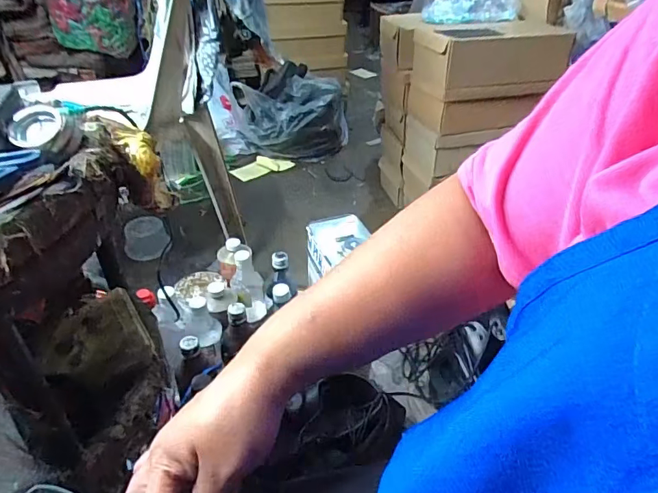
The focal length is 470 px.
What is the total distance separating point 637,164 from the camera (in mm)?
182

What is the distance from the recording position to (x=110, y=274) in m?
0.643

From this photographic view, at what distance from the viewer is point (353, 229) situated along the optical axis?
91.4cm

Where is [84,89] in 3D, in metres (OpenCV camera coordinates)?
(-0.566, -0.364, 1.091)

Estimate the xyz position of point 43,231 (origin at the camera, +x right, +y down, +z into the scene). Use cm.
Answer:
(-22.0, -1.1, 36.3)

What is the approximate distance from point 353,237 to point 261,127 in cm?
80.3

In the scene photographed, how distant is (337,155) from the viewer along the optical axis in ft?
5.403

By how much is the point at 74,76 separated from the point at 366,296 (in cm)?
164.7

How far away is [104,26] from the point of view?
152.9 cm

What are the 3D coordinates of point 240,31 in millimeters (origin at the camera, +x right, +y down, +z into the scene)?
(-167, -405, 889)

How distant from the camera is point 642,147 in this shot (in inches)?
7.29

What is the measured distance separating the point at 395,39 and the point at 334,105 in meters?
0.586

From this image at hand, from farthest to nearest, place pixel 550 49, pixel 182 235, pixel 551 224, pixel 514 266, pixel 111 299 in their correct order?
pixel 182 235 → pixel 550 49 → pixel 111 299 → pixel 514 266 → pixel 551 224

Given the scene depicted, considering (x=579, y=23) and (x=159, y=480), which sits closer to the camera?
(x=159, y=480)

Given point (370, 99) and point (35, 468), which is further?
point (370, 99)

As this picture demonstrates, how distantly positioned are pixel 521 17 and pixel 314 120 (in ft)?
2.228

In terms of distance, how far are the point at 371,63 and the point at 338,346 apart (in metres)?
2.472

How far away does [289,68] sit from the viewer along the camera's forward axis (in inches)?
66.48

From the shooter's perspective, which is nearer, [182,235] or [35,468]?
[35,468]

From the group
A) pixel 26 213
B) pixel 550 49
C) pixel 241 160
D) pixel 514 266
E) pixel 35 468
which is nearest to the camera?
pixel 514 266

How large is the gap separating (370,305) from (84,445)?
0.360 metres

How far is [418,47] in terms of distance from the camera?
1.099 meters

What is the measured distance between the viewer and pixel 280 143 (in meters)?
1.545
